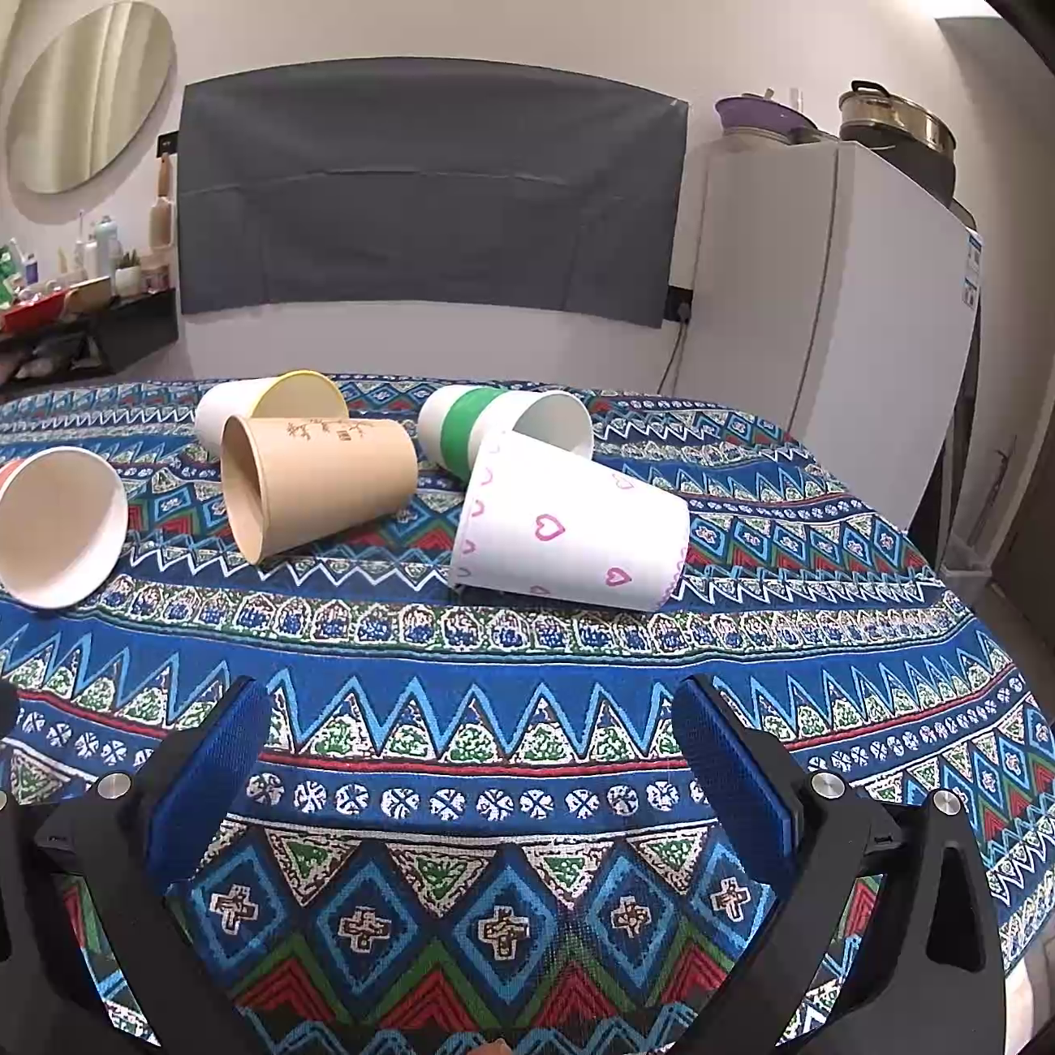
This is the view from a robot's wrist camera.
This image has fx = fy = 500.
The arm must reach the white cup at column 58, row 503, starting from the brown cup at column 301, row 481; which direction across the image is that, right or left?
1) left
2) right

1

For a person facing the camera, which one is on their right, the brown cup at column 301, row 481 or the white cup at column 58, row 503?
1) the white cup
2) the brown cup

1

